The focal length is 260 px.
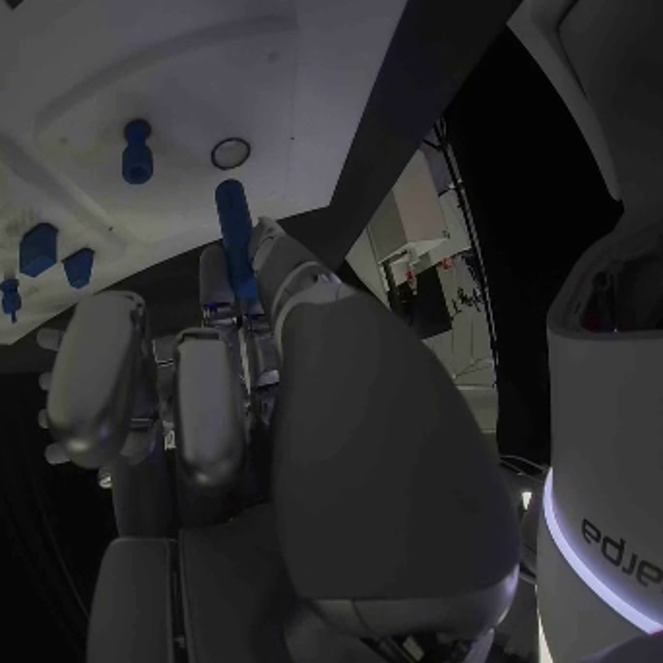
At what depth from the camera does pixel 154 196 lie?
125 millimetres

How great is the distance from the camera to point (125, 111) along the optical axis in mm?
70

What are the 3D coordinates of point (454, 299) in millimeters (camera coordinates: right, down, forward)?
(1885, -398, 3753)

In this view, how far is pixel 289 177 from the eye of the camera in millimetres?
176

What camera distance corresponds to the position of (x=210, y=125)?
0.101 metres

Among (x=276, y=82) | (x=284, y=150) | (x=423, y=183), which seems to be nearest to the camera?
(x=276, y=82)

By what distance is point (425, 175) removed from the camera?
5.191ft

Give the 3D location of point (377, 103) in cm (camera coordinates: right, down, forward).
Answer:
(3.0, -11.3, 13.8)

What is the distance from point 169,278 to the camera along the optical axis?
247 millimetres

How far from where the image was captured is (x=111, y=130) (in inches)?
2.86

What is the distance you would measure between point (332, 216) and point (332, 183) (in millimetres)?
67

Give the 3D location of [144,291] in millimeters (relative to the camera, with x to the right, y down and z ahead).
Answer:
(-208, -38, 244)

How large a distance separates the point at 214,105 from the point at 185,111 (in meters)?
0.013

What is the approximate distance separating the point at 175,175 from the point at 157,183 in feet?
0.036

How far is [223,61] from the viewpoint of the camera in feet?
0.245

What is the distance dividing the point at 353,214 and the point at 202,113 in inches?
8.71

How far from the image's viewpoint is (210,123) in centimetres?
9.9

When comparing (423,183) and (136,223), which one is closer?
(136,223)

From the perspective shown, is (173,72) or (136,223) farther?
(136,223)

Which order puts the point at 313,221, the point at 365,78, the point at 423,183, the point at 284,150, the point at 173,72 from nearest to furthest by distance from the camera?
the point at 173,72 → the point at 365,78 → the point at 284,150 → the point at 313,221 → the point at 423,183

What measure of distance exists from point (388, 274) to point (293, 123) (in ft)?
4.781
